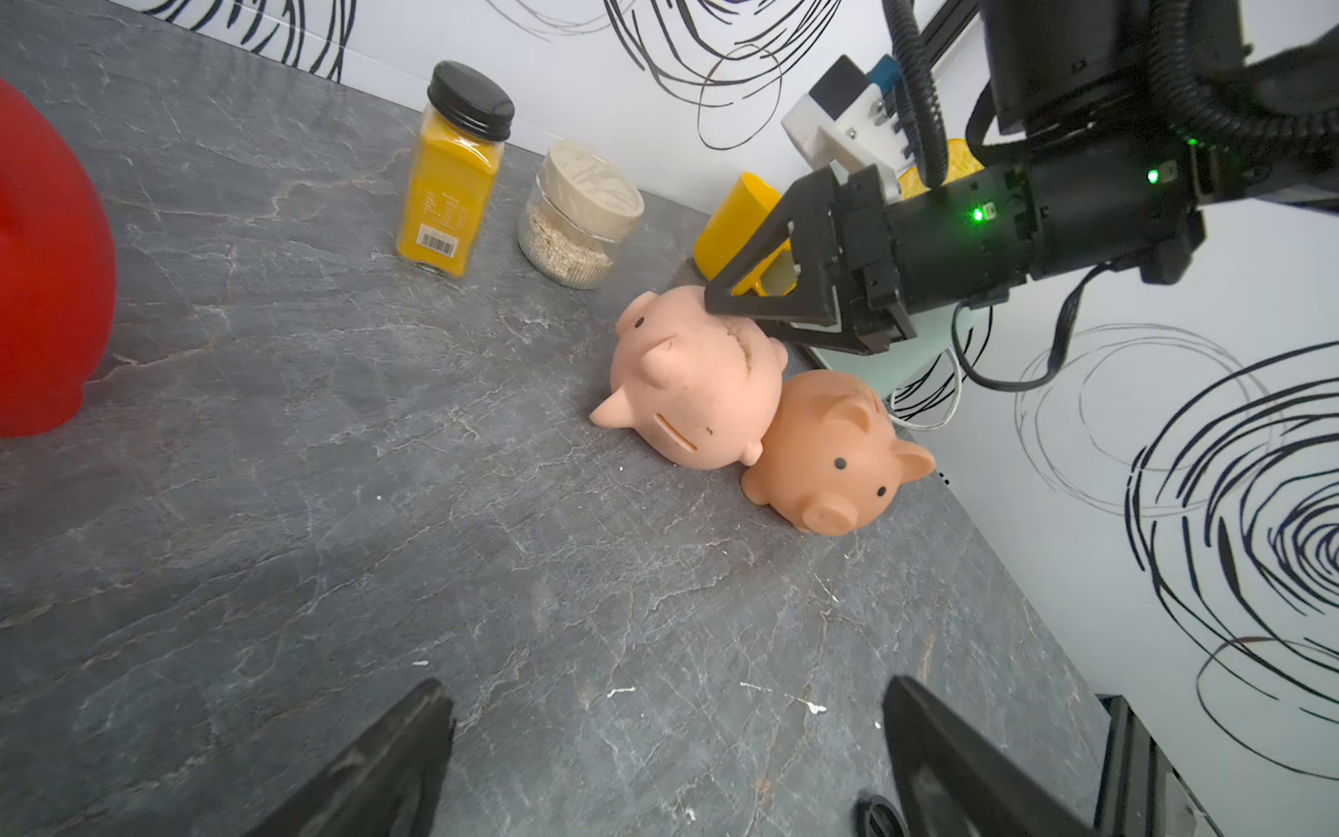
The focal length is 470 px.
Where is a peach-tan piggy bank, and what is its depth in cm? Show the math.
Location: (694, 373)
Endpoints: (615, 350), (777, 405)
Apparent size = √((777 - 615)² + (405 - 350)²) = 171 px
Physical size ≈ 10.5 cm
Depth = focal length · physical size / apparent size = 470 · 10.5 / 171 = 28.9 cm
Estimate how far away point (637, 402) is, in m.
0.290
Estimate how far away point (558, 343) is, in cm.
34.0
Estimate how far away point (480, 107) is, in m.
0.244
